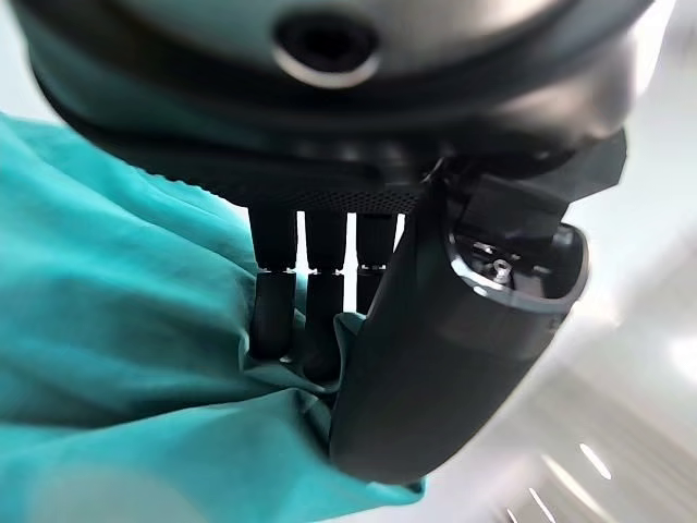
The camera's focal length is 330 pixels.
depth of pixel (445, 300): 6.3 centimeters
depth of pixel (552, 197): 6.7 centimeters
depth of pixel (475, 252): 6.7 centimeters
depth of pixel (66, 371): 11.9 centimeters
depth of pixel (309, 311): 13.5 centimeters
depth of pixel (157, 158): 6.3 centimeters
